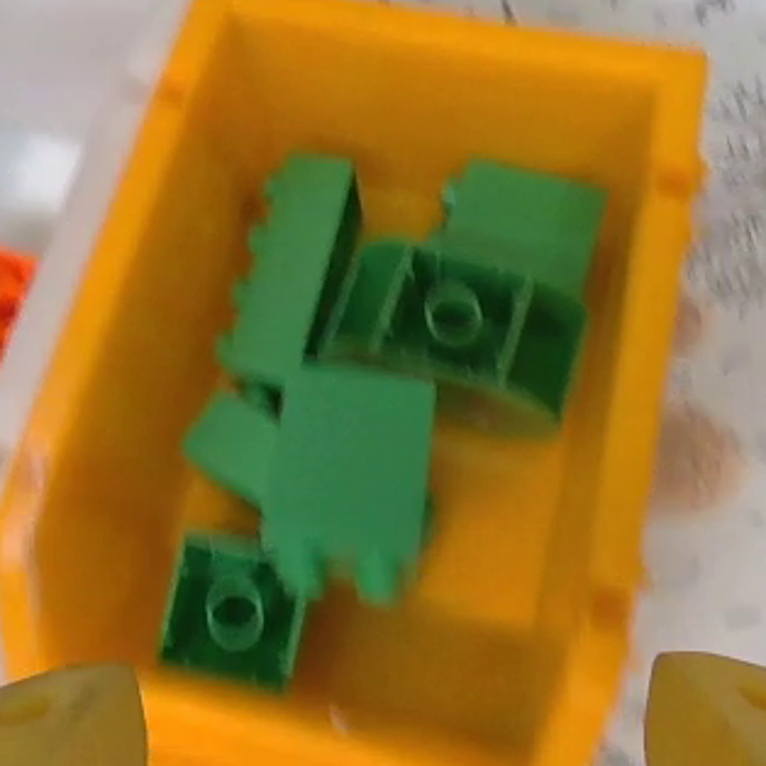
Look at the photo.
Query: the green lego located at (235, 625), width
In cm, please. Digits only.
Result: 3.1
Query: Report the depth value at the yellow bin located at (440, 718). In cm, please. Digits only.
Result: 23.5
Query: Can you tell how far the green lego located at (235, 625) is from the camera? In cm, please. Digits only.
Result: 21.9
